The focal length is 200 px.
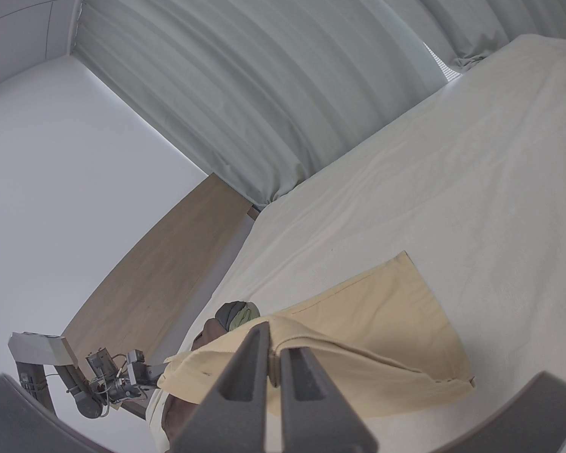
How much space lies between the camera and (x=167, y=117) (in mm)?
1150

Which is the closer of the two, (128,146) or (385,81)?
(385,81)

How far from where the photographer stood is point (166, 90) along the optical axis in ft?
3.328

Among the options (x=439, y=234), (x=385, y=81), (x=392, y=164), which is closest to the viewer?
(x=439, y=234)

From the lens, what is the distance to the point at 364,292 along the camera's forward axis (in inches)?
13.58

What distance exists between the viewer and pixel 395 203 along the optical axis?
1.462ft

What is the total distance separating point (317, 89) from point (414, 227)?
857mm

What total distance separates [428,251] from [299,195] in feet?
2.762

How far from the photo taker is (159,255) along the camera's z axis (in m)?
0.929

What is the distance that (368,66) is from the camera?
70.9 cm

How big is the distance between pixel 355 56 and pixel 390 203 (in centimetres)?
75.9

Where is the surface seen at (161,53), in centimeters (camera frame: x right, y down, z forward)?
(-75.8, -110.0, 84.2)

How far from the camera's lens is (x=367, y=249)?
0.418m

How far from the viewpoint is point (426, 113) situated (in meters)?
0.609

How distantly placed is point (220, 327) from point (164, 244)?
0.662 m

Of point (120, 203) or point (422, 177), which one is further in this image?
point (120, 203)

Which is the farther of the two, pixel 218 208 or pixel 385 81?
pixel 218 208

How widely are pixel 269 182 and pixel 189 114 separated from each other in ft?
2.402

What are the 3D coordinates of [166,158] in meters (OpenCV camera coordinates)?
(-0.844, -0.494, 1.229)

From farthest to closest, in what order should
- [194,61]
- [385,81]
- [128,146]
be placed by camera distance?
[128,146]
[194,61]
[385,81]

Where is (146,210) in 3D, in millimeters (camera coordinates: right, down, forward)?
(-813, -96, 1011)

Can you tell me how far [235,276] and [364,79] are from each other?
1.132m

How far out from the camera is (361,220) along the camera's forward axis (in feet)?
1.679
